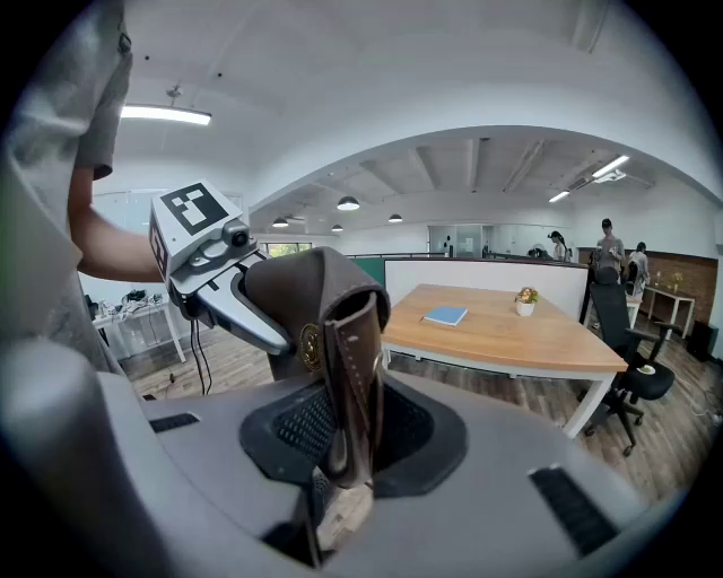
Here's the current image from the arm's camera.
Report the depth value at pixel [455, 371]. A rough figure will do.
1.4 m
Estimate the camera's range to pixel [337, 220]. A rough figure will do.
7.6 m
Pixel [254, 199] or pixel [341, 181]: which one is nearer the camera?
Pixel [254, 199]
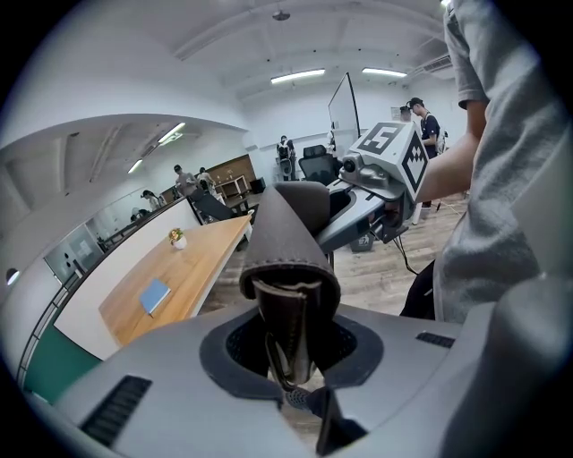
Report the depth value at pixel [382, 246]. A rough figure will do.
1.4 m
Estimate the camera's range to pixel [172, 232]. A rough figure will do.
0.8 m
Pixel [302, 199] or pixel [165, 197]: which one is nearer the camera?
Pixel [302, 199]
